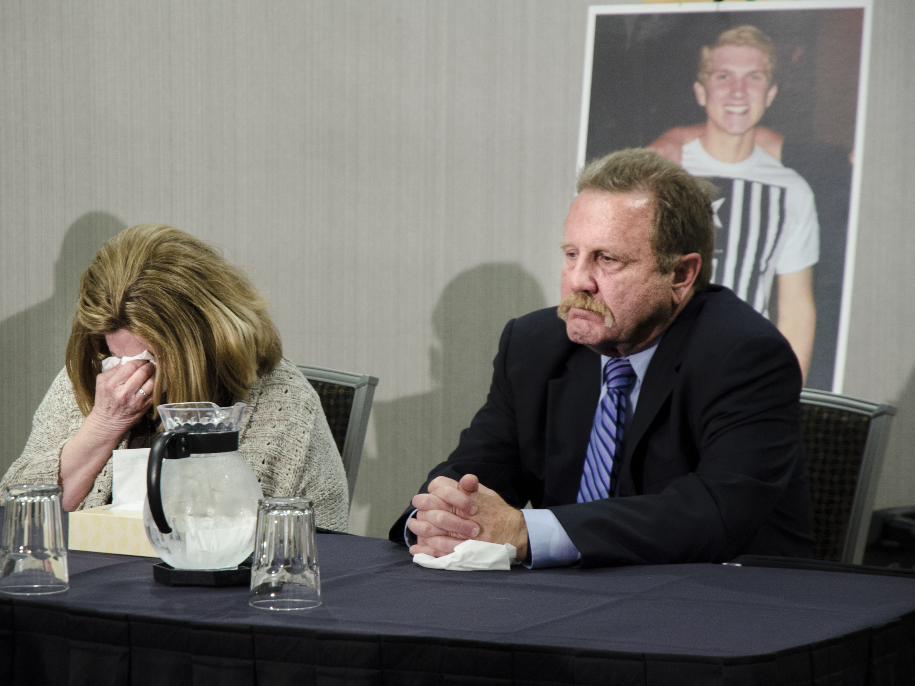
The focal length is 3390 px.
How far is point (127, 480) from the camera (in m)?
4.769
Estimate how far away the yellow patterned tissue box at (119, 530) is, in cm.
461.5
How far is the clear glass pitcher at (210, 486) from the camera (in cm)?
439.3
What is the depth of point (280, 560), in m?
4.291
